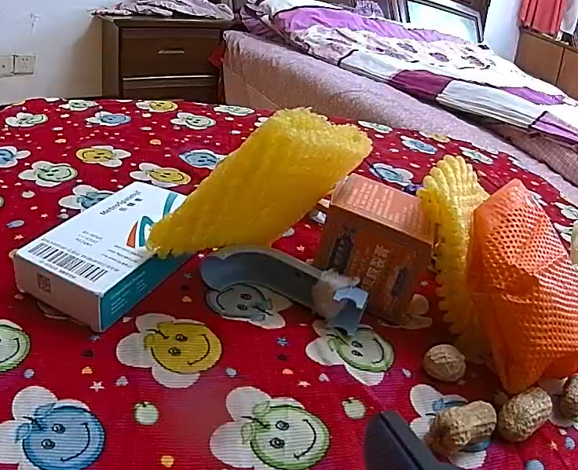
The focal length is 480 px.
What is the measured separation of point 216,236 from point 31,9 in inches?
76.55

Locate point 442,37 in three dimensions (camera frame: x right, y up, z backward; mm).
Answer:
(820, 992, -2235)

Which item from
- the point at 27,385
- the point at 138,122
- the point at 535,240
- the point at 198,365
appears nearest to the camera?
the point at 27,385

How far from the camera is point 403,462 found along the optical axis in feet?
0.297

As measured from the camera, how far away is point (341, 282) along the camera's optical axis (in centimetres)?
20.1

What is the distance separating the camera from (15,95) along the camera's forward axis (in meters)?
1.730

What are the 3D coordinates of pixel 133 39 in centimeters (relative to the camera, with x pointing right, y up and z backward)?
(-52.8, 71.8, -158.3)

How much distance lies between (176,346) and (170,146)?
0.698 feet

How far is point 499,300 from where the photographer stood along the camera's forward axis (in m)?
0.178

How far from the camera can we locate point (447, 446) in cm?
14.9

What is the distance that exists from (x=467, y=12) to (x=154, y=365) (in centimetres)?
313.6

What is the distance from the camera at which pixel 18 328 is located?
0.542 ft

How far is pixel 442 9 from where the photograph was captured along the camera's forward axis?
8.390ft

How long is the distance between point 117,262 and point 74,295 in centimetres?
2.2

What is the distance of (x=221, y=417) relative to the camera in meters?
0.151

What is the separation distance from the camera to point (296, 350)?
0.612 ft

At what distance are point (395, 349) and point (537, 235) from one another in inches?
3.31

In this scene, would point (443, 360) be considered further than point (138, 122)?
No

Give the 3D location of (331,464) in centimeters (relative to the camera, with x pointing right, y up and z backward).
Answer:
(1.6, -7.2, -14.3)

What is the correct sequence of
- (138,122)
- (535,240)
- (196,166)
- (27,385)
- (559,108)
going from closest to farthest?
(27,385) → (535,240) → (196,166) → (138,122) → (559,108)

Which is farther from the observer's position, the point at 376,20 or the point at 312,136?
the point at 376,20

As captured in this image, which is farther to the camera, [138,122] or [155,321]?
[138,122]

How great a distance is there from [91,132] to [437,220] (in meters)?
0.282
